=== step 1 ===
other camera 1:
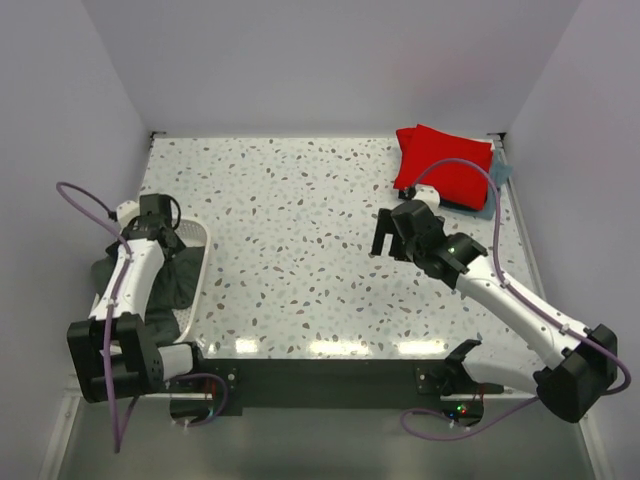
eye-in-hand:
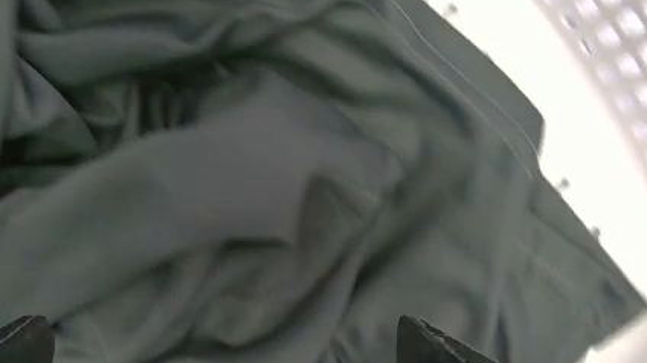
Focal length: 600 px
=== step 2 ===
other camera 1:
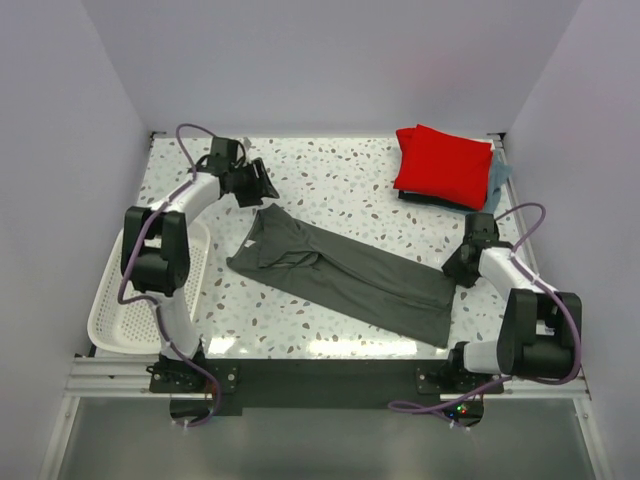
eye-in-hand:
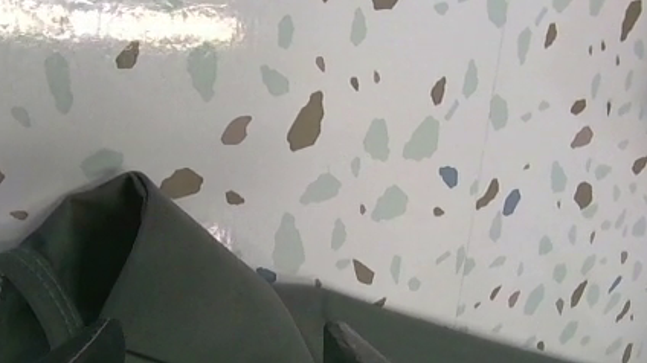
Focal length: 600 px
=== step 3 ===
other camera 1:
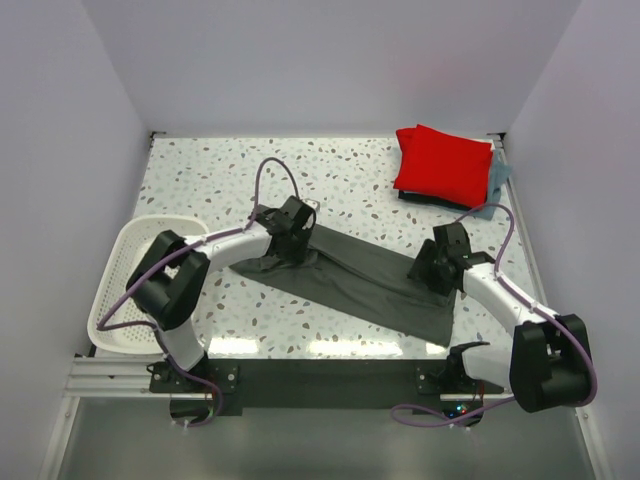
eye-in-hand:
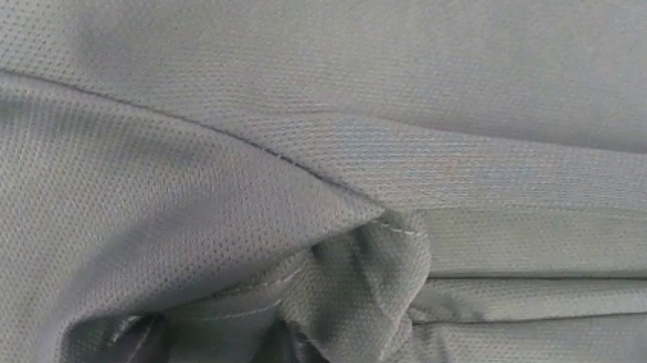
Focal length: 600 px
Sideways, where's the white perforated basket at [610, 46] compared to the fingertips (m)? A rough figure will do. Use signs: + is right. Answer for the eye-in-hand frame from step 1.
+0.12
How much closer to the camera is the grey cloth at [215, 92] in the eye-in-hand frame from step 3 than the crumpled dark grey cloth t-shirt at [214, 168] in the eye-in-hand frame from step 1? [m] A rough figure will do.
0.04
